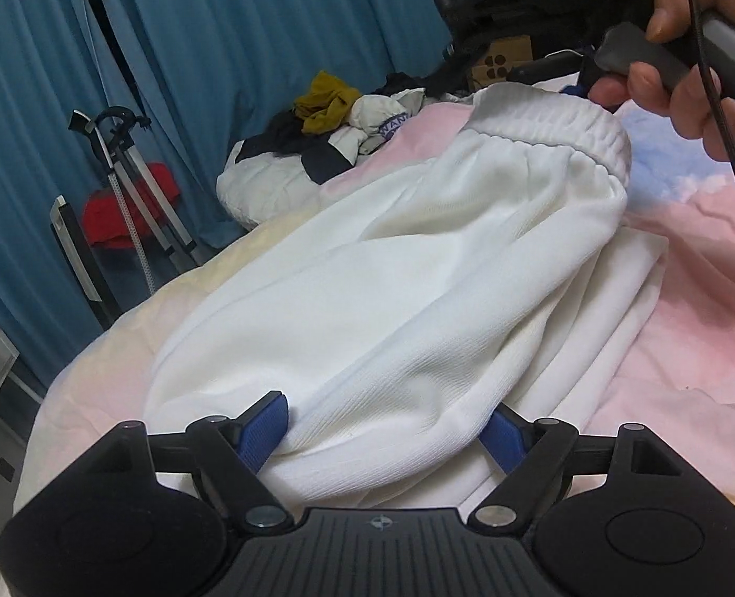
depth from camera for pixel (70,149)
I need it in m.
1.235 meters.
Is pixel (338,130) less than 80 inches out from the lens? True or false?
True.
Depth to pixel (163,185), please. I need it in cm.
143.8 centimeters.
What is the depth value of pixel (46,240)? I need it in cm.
129.0 centimeters.
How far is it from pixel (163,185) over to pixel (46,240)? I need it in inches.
24.4 inches.
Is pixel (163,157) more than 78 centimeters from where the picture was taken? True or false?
True.
